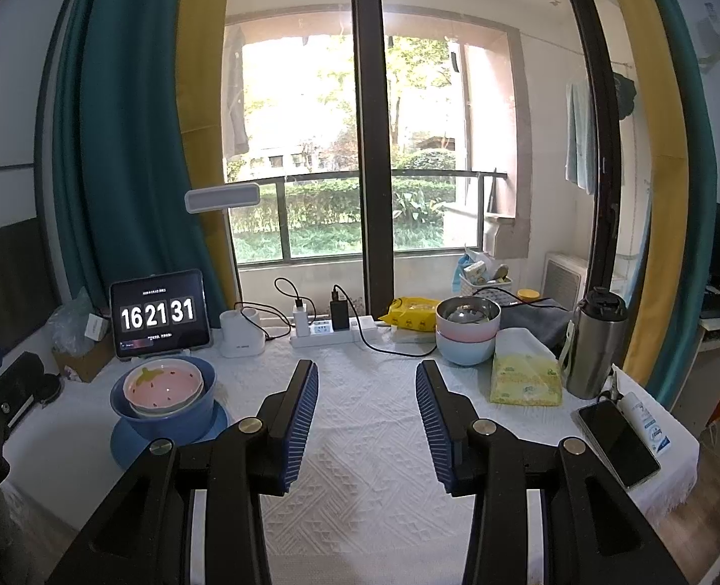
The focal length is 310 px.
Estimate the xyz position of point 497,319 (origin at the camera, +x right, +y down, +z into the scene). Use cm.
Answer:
(23.3, 4.7, 48.9)

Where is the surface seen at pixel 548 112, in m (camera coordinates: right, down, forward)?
(1.492, -1.428, 1.815)

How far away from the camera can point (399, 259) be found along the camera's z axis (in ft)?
7.373

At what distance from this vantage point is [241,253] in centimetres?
221.2

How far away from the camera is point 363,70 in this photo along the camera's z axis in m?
0.615

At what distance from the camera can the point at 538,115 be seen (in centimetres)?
183.7

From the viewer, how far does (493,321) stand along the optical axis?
0.483 metres

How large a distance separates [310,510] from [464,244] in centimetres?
240.1

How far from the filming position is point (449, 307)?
0.572 meters

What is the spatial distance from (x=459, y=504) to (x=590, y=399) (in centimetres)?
29.6

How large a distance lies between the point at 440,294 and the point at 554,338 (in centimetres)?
183.4

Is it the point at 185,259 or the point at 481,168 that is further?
the point at 481,168

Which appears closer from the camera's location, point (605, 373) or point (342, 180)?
point (605, 373)

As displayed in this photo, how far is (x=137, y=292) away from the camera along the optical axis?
58.6cm

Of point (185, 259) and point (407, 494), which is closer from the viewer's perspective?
point (407, 494)

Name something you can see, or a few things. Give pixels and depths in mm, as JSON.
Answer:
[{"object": "steel tumbler", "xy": [595, 345], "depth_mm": 360}, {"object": "tall glazed balcony door", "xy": [368, 159], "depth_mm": 697}, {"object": "tissue pack", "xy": [524, 377], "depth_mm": 418}, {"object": "tablet", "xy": [160, 320], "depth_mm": 598}, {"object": "table", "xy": [371, 460], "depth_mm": 362}, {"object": "power strip", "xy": [328, 334], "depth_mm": 657}]

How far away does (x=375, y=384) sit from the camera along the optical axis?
52.2cm

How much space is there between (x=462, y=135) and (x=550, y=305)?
2004 millimetres
